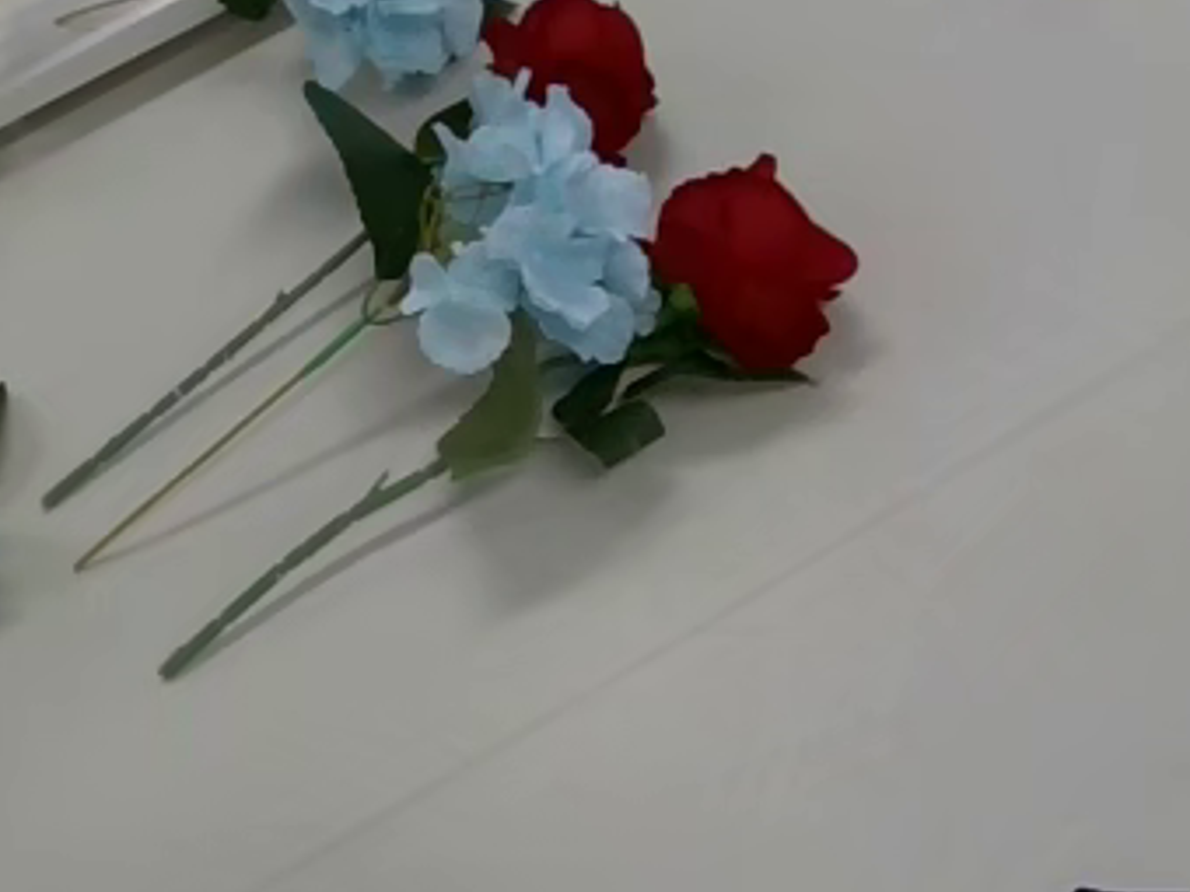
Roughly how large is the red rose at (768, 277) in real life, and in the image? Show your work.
Actual size ≈ 7.6 cm
Endpoints: (687, 187), (821, 335)
Size in the image = √((821 - 687)² + (335 - 187)²) = 200 px
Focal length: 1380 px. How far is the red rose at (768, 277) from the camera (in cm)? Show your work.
Distance from the camera = focal length × actual size / size in the image = 1380 × 7.6 / 200 = 52.4 cm
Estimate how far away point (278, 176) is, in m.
0.70
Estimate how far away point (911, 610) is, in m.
0.46
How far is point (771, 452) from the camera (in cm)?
51.6
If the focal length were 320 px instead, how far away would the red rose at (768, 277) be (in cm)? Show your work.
Distance from the camera = focal length × actual size / size in the image = 320 × 7.6 / 200 = 12.2 cm
